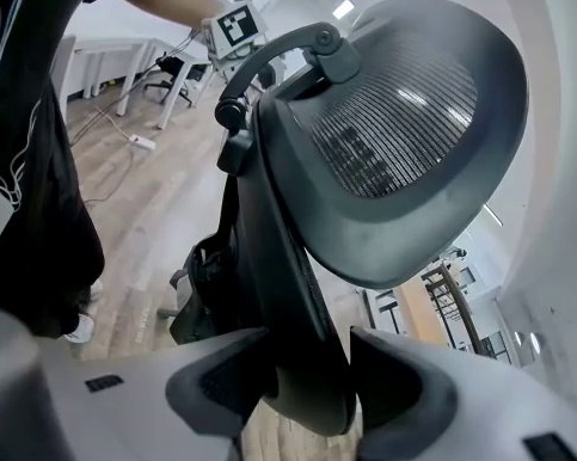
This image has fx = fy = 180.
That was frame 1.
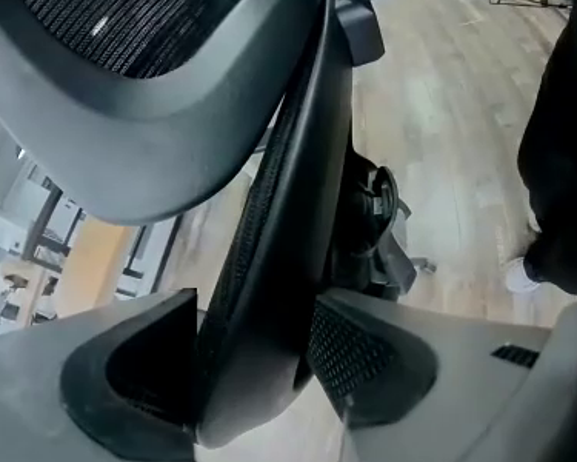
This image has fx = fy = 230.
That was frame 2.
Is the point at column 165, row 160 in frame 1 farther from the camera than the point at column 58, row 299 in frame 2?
Yes.
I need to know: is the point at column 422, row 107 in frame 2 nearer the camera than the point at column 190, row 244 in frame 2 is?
Yes.
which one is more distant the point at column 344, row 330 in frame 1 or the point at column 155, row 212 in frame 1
point at column 344, row 330 in frame 1
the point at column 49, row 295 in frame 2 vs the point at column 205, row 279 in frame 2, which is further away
point at column 49, row 295 in frame 2
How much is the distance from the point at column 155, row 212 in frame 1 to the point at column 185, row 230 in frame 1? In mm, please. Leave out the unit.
222
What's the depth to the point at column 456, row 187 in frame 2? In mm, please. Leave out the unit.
895
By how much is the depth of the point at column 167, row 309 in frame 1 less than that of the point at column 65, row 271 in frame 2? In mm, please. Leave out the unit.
220
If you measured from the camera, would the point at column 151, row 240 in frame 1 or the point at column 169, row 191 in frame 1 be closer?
point at column 151, row 240 in frame 1
